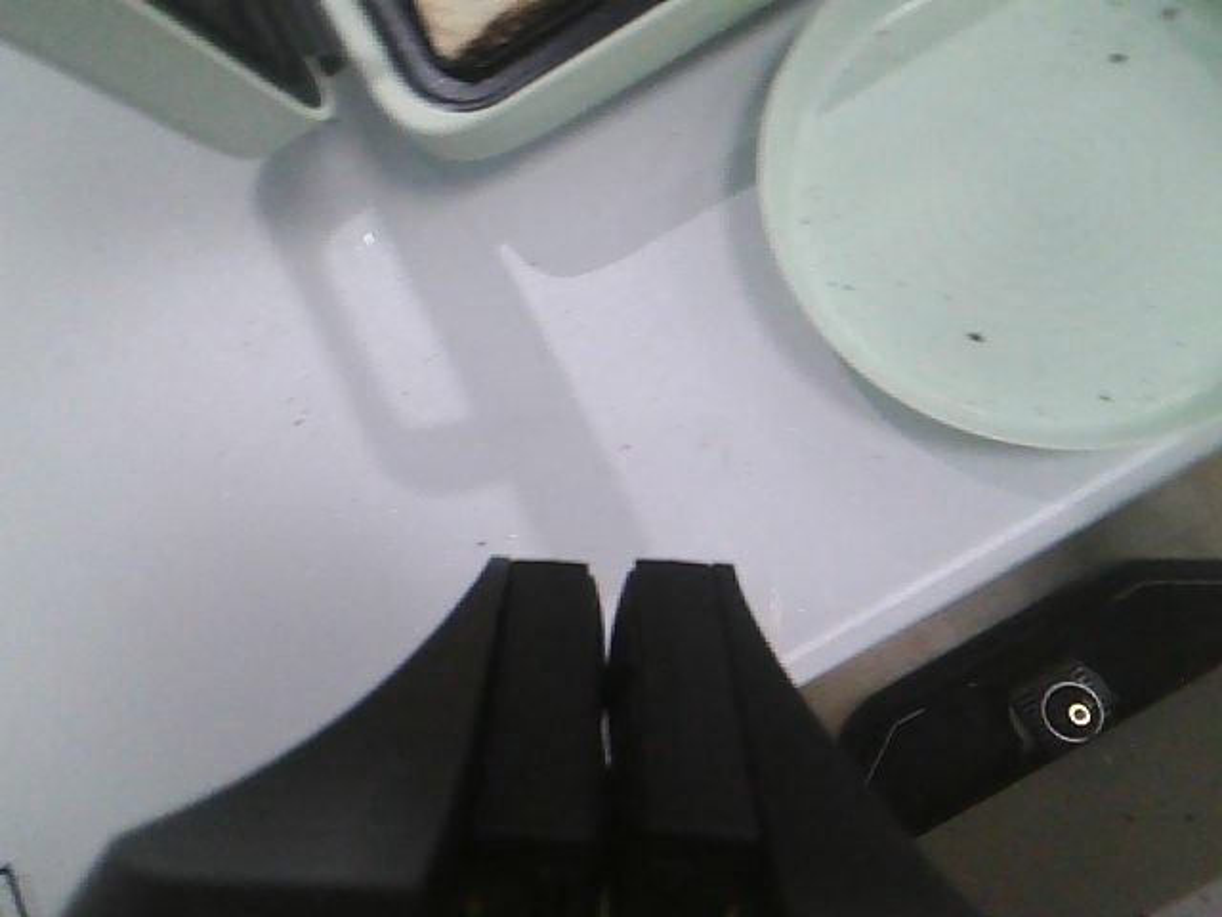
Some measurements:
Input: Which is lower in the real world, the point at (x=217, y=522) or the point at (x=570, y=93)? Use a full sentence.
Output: Of the point at (x=217, y=522) and the point at (x=570, y=93), the point at (x=217, y=522) is lower.
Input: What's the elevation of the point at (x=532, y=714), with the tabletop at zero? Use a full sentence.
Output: The point at (x=532, y=714) is 9.4 inches above the tabletop.
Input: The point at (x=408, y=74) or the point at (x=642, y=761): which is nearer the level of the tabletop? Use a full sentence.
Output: The one that's lower is the point at (x=408, y=74).
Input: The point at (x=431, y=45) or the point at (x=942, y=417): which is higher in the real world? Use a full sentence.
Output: Of the point at (x=431, y=45) and the point at (x=942, y=417), the point at (x=431, y=45) is higher.
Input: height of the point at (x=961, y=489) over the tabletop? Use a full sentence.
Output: The point at (x=961, y=489) is 0.0 inches above the tabletop.
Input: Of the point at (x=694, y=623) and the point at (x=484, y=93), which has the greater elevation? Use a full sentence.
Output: The one that's higher is the point at (x=694, y=623).
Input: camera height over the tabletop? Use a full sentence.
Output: The camera is 12.8 inches above the tabletop.
